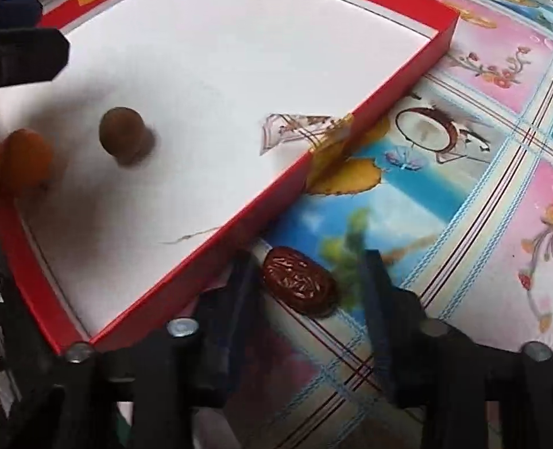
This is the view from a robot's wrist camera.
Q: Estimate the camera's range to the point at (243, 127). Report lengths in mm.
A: 161
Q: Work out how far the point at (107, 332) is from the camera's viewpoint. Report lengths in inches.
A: 3.7
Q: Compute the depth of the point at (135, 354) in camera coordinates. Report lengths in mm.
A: 71
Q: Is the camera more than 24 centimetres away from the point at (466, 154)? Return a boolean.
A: false
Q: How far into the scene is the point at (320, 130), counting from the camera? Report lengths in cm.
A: 12.3
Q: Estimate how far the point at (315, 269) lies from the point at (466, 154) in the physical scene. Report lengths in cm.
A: 9.5
